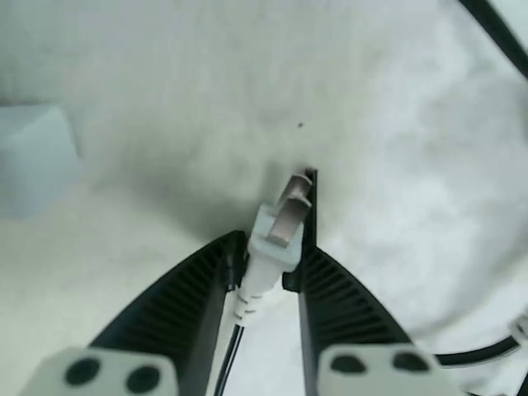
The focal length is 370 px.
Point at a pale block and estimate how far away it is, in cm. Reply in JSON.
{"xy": [36, 157], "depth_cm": 11.0}
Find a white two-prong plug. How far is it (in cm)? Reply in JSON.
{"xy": [274, 233], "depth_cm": 11.4}
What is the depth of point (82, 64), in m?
0.109
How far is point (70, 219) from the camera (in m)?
0.126
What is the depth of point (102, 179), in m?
0.121
